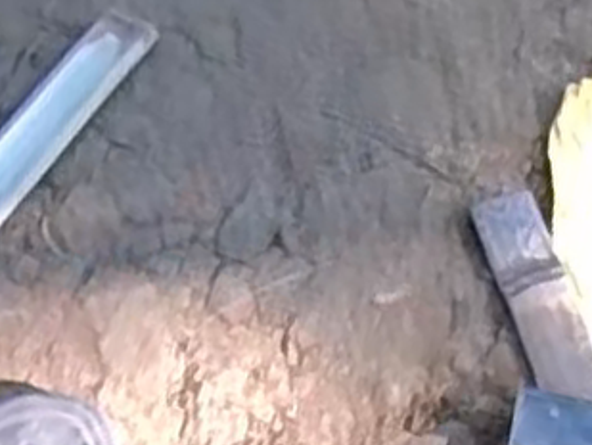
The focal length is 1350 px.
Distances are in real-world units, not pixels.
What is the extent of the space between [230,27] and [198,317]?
19.4cm

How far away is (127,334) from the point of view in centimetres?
74.0

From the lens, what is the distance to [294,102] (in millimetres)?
798

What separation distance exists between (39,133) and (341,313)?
0.203 meters

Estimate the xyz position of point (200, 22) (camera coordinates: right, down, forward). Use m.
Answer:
(-0.057, -0.122, 0.837)

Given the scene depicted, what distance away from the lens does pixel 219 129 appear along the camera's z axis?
0.795m

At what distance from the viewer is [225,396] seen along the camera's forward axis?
718mm

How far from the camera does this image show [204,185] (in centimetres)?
77.8

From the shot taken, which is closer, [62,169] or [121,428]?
[121,428]

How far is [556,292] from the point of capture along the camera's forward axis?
0.708 m

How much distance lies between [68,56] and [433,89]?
0.690 feet

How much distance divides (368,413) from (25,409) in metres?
0.169

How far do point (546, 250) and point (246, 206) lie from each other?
171mm

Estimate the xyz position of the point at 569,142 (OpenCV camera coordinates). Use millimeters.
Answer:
(155, -45, 758)

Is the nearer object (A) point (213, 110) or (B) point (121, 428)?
(B) point (121, 428)

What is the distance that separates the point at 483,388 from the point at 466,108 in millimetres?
175

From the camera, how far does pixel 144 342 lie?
737 millimetres

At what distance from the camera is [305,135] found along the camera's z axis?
2.583 feet

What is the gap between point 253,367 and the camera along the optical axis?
0.723 metres

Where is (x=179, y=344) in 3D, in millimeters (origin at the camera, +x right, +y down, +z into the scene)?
(-60, 64, 731)
